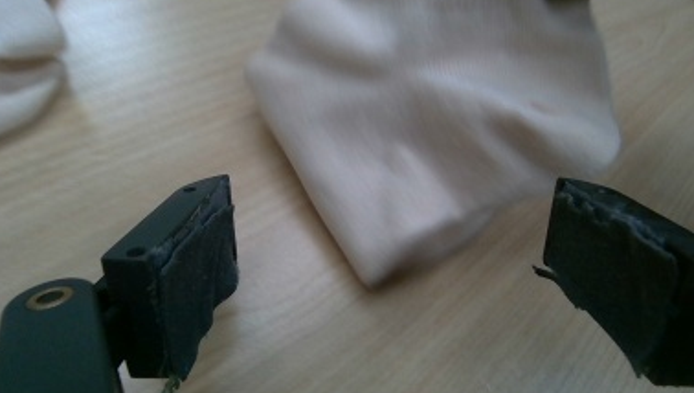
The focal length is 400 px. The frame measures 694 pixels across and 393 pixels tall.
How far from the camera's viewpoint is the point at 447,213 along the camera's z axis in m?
0.111

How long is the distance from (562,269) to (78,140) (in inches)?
5.48

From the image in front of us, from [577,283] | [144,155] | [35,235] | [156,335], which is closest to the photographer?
[156,335]

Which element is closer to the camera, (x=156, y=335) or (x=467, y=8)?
(x=156, y=335)

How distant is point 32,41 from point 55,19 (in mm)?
11

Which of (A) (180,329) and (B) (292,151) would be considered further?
(B) (292,151)

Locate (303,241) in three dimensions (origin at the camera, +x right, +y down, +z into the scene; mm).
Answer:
(-13, 14, 122)

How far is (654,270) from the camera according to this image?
0.211 ft

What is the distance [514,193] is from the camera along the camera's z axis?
0.107m

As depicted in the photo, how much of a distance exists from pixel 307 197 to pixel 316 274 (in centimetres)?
2.7

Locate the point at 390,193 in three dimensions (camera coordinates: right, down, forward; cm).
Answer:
(1.2, -0.1, 11.5)

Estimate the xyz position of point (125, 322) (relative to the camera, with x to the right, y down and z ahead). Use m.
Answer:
(-0.035, 0.020, 0.063)

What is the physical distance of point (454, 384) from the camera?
4.28 inches

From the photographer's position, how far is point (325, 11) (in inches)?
4.58

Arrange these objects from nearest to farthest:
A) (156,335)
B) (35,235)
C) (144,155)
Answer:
1. (156,335)
2. (35,235)
3. (144,155)

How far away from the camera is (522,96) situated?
0.341ft

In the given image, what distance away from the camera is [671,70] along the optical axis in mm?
257

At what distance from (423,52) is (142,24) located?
0.117 metres

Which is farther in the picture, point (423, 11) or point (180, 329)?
point (423, 11)

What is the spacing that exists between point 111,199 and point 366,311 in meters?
0.080

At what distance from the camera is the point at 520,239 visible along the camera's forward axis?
143 millimetres

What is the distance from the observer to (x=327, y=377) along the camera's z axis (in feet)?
0.334

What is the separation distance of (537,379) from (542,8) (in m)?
0.103
